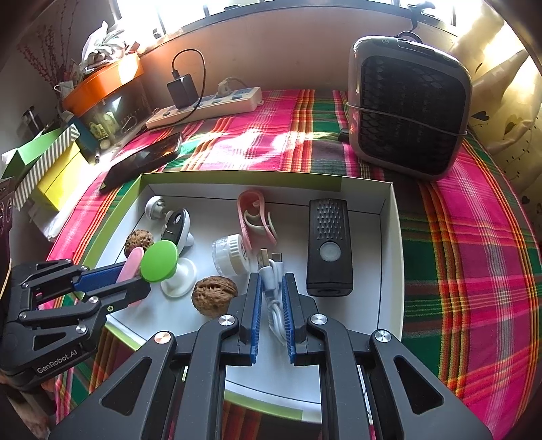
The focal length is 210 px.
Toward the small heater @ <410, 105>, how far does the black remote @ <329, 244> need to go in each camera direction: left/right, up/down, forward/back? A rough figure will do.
right: 78 mm, up: 109 mm, back: 5 mm
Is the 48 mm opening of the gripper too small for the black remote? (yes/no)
no
